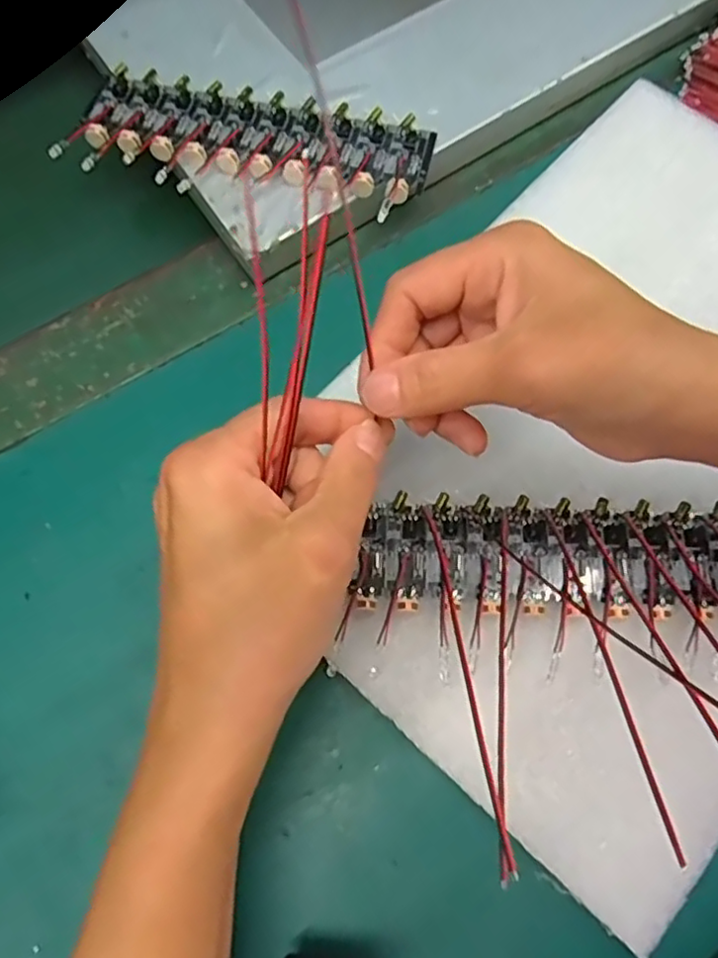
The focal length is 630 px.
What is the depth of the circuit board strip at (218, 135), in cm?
29.4
